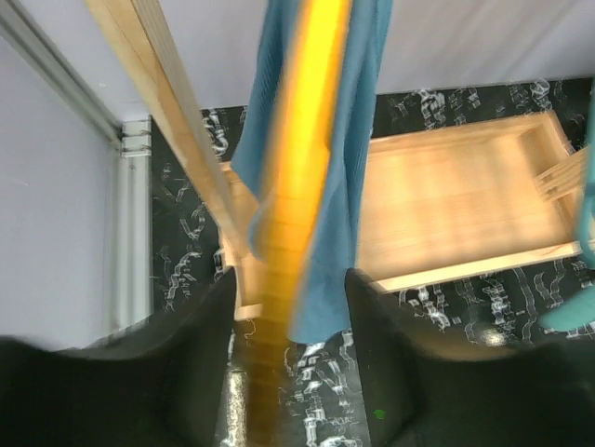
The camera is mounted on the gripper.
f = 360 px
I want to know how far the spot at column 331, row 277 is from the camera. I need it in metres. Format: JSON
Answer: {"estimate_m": 0.380}
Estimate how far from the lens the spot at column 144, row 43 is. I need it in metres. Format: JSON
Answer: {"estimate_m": 0.151}
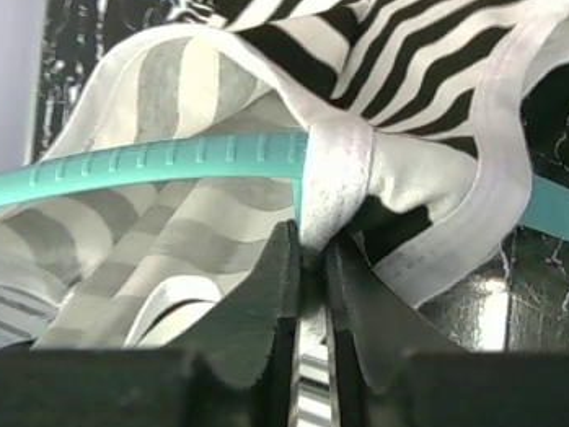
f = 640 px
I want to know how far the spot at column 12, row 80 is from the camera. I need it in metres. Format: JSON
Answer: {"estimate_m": 0.816}
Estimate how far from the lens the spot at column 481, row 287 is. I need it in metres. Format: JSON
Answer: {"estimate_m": 0.423}
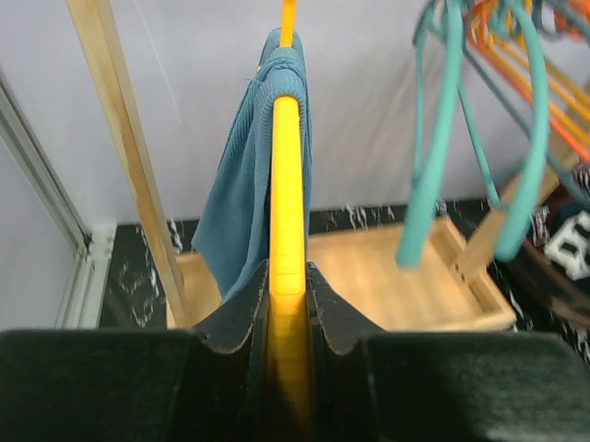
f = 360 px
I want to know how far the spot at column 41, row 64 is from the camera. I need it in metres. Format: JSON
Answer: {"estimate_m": 0.488}
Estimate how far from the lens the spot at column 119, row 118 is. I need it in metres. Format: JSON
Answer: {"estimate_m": 0.275}
